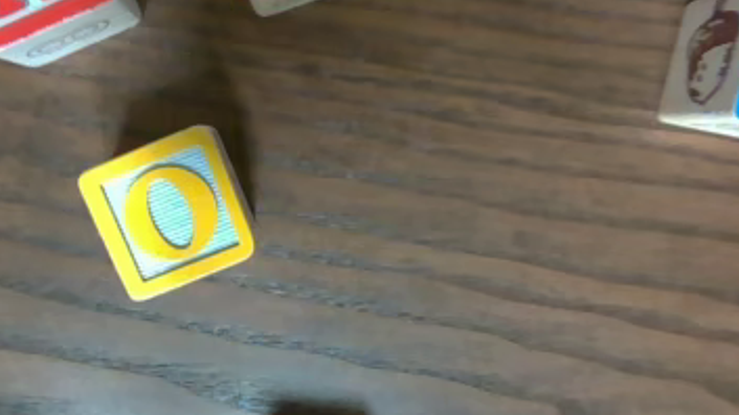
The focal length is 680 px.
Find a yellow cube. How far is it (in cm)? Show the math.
Pixel: (164, 200)
Edge pixels: (143, 147), (198, 278)
Span in pixels = sqrt((198 - 143)**2 + (278 - 147)**2) = 142 px
Real span ~ 3.0 cm
Depth = focal length * real span / span in pixels = 680 * 3.0 / 142 = 14.4 cm
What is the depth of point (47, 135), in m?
0.167
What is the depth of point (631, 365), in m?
0.191
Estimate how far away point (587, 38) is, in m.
0.170
